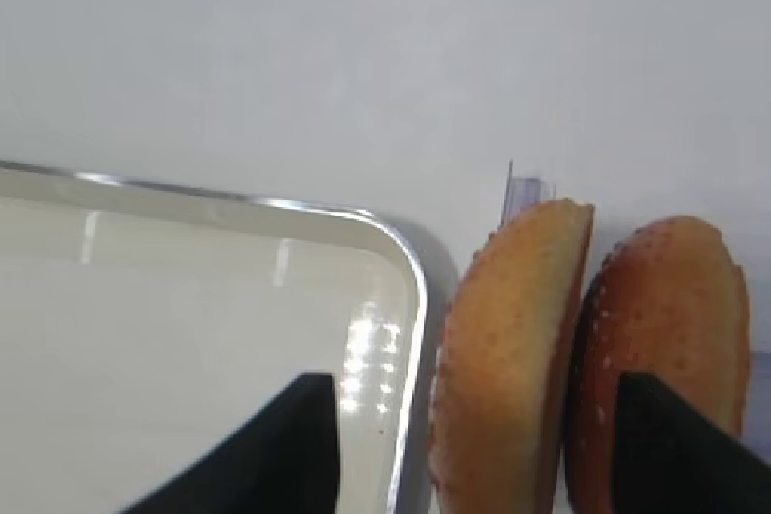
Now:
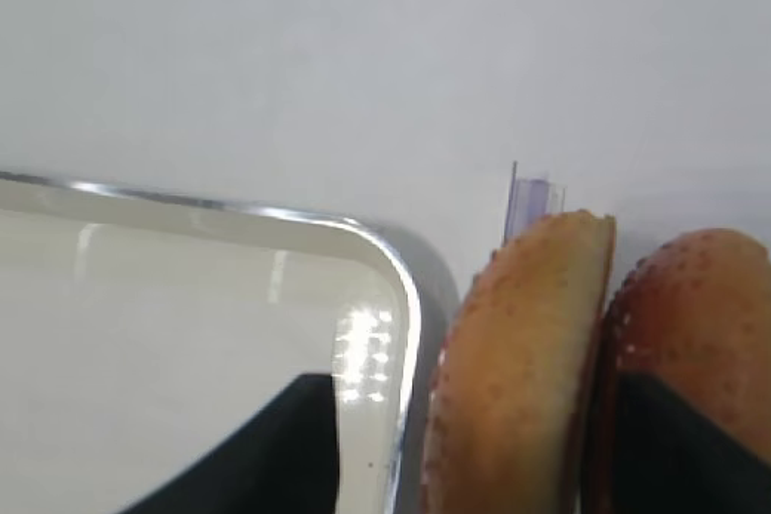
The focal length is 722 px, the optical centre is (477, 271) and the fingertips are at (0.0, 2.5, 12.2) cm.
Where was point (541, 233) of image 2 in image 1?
[531, 215]
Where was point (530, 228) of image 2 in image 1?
[521, 213]
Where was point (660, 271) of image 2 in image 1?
[631, 251]
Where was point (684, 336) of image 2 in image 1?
[647, 302]
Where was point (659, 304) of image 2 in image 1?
[629, 277]
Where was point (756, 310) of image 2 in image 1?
[706, 278]
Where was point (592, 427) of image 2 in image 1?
[573, 380]
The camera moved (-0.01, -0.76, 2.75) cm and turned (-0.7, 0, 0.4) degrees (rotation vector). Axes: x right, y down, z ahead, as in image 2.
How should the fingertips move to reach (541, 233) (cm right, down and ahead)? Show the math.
Same point in image 1: (531, 215)
Lens distortion: small
Without the rotation = (531, 215) rotated by (0.7, 0, -0.4) degrees = (531, 206)
Disparity in y = 206 - 233 = -27 px
Pixels from centre = 206 - 271 = -65 px
Depth = (focal length · move down - pixels from centre · move ahead) / disparity = (722 · (-0.76) - (-65) · 2.75) / (-27) = (-548.72 - (-178.75)) / (-27) = -369.97 / (-27) = 13.7 cm
Right of the camera = (x - centre x) · depth / focal length = (541 - 477) · 13.7 / 722 = 1.2 cm
Down from the camera = (y - centre y) · depth / focal length = (233 - 271) · 13.7 / 722 = -0.7 cm
From the fingertips = (right, down, depth) - fingertips = (1.2, -0.7, 13.7) - (0.0, 2.5, 12.2) = (1.2, -3.2, 1.5) cm
Between the fingers? no
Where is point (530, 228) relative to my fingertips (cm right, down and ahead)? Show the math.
Same point in image 1: (521, 213)
Lens distortion: small
Without the rotation = (521, 213) rotated by (0.7, 0, -0.4) degrees = (521, 204)
Disparity in y = 204 - 228 = -24 px
Pixels from centre = 204 - 271 = -67 px
Depth = (focal length · move down - pixels from centre · move ahead) / disparity = (722 · (-0.76) - (-67) · 2.75) / (-24) = (-548.72 - (-184.25)) / (-24) = -364.47 / (-24) = 15.2 cm
Right of the camera = (x - centre x) · depth / focal length = (530 - 477) · 15.2 / 722 = 1.1 cm
Down from the camera = (y - centre y) · depth / focal length = (228 - 271) · 15.2 / 722 = -0.9 cm
From the fingertips = (right, down, depth) - fingertips = (1.1, -0.9, 15.2) - (0.0, 2.5, 12.2) = (1.1, -3.4, 3.0) cm
Between the fingers? no
